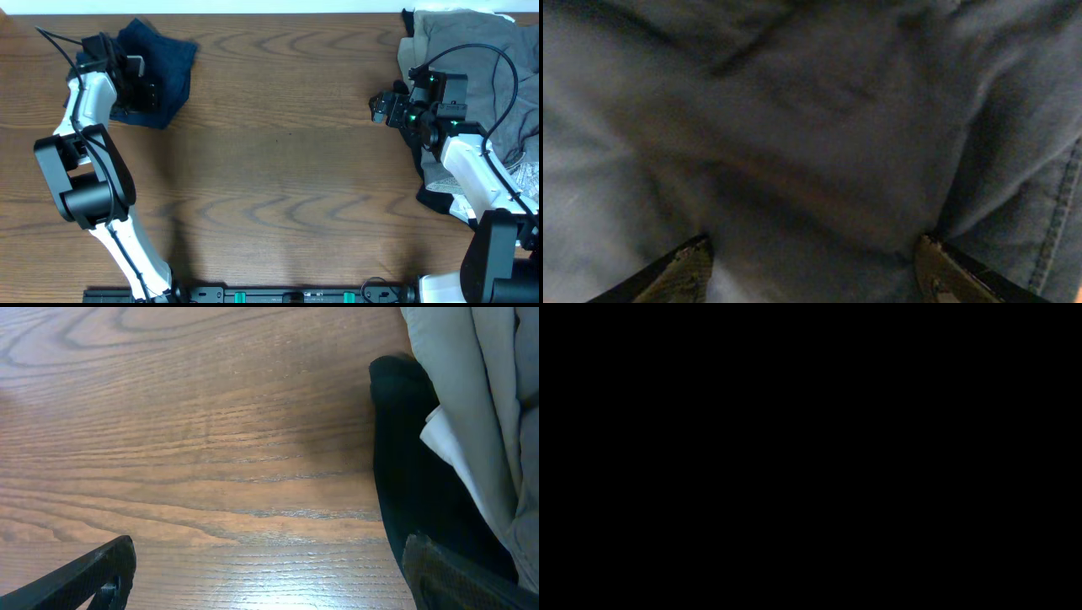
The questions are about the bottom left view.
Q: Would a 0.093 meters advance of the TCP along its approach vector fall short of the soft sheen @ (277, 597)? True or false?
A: false
